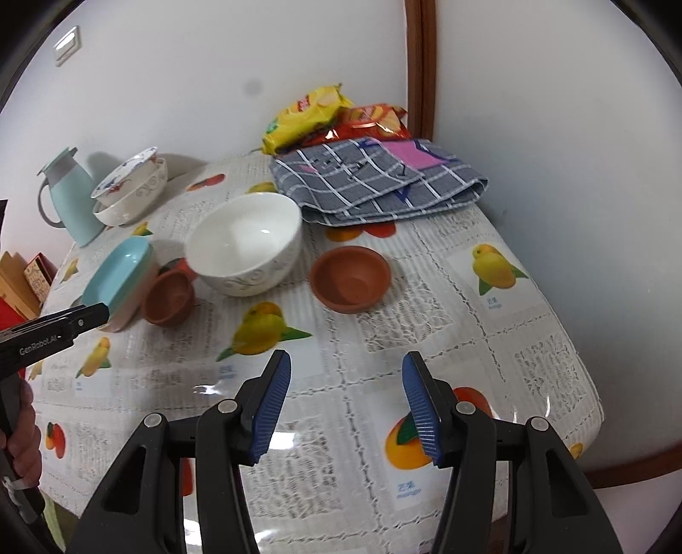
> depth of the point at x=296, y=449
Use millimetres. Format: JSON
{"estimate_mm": 167}
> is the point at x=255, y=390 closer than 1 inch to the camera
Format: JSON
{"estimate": false}
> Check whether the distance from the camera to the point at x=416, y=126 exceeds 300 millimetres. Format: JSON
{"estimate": true}
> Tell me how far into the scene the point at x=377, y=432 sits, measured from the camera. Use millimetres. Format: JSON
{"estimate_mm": 169}
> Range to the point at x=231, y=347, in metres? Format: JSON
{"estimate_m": 0.222}
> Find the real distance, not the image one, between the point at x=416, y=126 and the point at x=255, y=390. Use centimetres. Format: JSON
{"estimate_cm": 67.8}
